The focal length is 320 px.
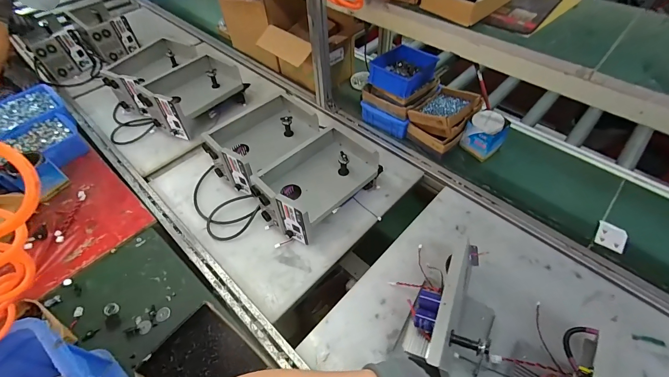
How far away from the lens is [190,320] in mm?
644

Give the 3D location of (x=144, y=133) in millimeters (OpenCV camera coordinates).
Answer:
(-659, -191, 1095)

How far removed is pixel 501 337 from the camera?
649mm

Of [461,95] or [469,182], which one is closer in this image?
[469,182]

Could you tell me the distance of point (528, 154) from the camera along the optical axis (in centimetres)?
100.0

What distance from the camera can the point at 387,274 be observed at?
2.460 ft

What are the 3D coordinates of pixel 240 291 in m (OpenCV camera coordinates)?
(-0.218, 0.238, 0.734)

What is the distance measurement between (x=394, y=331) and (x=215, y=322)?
0.369 metres

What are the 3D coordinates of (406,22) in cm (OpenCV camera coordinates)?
(17.4, -39.8, 76.1)

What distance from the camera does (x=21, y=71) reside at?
1.225 m

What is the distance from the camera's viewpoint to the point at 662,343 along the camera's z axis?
2.095ft

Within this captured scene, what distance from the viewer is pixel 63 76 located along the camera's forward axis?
1281 millimetres

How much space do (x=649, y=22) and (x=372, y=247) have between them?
0.821 meters

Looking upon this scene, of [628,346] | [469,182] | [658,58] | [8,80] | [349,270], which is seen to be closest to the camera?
[658,58]

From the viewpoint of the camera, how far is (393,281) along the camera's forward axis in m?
0.732

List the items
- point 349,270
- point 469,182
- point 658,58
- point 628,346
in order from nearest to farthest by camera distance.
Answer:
point 658,58 → point 628,346 → point 469,182 → point 349,270

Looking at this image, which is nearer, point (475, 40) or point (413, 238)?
point (475, 40)

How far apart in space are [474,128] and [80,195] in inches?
44.72

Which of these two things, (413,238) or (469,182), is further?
(469,182)

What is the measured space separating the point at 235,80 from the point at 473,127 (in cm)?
78.4

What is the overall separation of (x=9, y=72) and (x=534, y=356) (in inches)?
72.80

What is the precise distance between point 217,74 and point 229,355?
86.3cm

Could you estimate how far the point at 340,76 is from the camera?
118.9 centimetres
